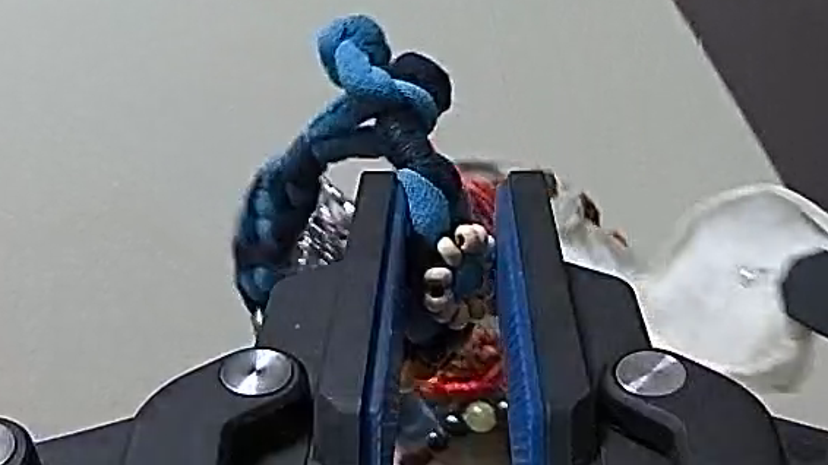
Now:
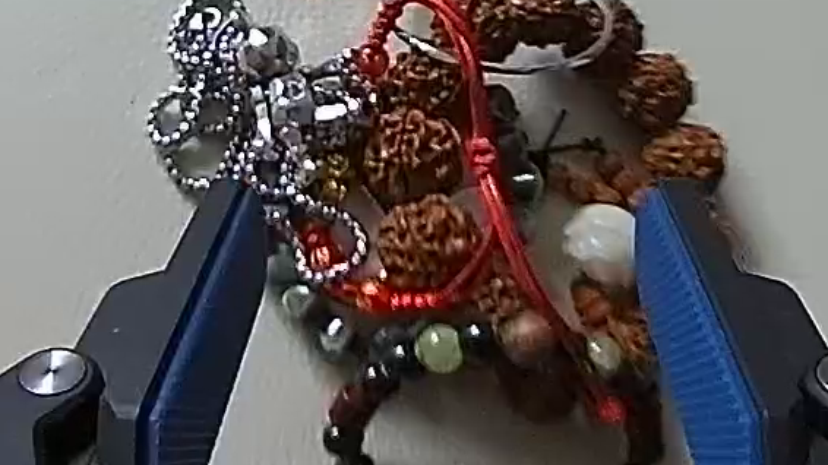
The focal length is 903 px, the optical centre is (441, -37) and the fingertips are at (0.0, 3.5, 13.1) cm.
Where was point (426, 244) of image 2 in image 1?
[473, 351]
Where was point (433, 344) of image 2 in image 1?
[476, 413]
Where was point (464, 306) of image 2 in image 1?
[494, 389]
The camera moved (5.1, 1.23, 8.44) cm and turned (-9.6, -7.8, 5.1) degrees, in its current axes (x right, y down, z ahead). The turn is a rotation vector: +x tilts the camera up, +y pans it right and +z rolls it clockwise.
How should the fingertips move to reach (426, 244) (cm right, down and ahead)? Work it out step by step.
Same point in image 1: (473, 351)
Lens distortion: large, but it has little effect on this depth
With the camera's turn undone = (473, 351) rotated by (9.6, 7.8, -5.1) degrees = (619, 178)
Shift in x = 619 − 426 = 193 px
Pixels from centre = 619 − 441 = 178 px
Depth = (focal length × move right − pixels from centre × move ahead) ÷ shift = (903 × 5.1 − 178 × 8.44) ÷ 193 = (4605.3 − 1502.32) ÷ 193 = 3102.98 ÷ 193 = 16.1 cm
Right of the camera ≈ -0.3 cm
Down from the camera ≈ 5.2 cm
Offset = (right, down, depth) − fingertips = (-0.3, 5.2, 16.1) − (0.0, 3.5, 13.1) = (-0.3, 1.7, 3.0) cm
Between the fingers? no
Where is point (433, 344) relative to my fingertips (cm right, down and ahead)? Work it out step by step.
Same point in image 1: (476, 413)
Lens distortion: large, but it has little effect on this depth
With the camera's turn undone = (476, 413) rotated by (9.6, 7.8, -5.1) degrees = (626, 233)
Shift in x = 626 − 433 = 193 px
Pixels from centre = 626 − 441 = 185 px
Depth = (focal length × move right − pixels from centre × move ahead) ÷ shift = (903 × 5.1 − 185 × 8.44) ÷ 193 = (4605.3 − 1561.4) ÷ 193 = 3043.9 ÷ 193 = 15.8 cm
Right of the camera ≈ -0.1 cm
Down from the camera ≈ 7.1 cm
Offset = (right, down, depth) − fingertips = (-0.1, 7.1, 15.8) − (0.0, 3.5, 13.1) = (-0.1, 3.6, 2.7) cm
Between the fingers? no
